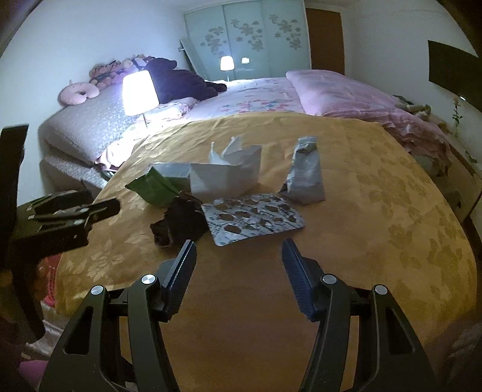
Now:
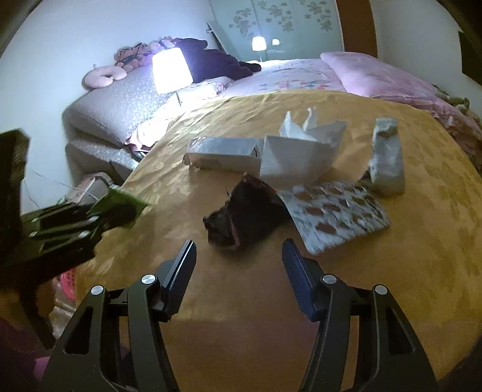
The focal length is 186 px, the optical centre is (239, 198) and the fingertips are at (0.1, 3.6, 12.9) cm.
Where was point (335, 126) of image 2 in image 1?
[249, 150]
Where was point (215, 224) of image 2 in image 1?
[159, 230]
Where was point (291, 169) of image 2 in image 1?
[213, 187]
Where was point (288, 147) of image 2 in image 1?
[208, 170]
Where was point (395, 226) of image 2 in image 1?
[310, 228]
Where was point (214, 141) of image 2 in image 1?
[164, 166]
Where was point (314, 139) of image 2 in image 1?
[227, 163]
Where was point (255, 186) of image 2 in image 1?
[184, 200]
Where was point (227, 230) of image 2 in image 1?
[166, 234]
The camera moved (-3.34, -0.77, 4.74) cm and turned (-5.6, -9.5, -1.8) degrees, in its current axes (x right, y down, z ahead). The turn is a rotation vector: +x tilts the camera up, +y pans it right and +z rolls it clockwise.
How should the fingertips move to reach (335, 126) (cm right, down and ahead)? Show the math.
Same point in image 1: (249, 150)
Lens distortion: too large to triangulate
Depth by eye ≈ 12.3 cm
Right of the camera ≈ 7.5 cm
Down from the camera ≈ -5.6 cm
From the fingertips = (right, down, depth) − fingertips = (7.5, -5.6, 12.3) − (0.1, 3.6, 12.9) = (7.4, -9.2, -0.6) cm
Between the fingers? no
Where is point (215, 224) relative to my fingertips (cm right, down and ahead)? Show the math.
Same point in image 1: (159, 230)
Lens distortion: too large to triangulate
Depth by eye ≈ 13.2 cm
Right of the camera = (x − centre x) × depth / focal length = (215 − 239) × 13.2 / 186 = -1.7 cm
Down from the camera = (y − centre y) × depth / focal length = (224 − 198) × 13.2 / 186 = 1.8 cm
From the fingertips = (right, down, depth) − fingertips = (-1.7, 1.8, 13.2) − (0.1, 3.6, 12.9) = (-1.8, -1.8, 0.3) cm
Between the fingers? maybe
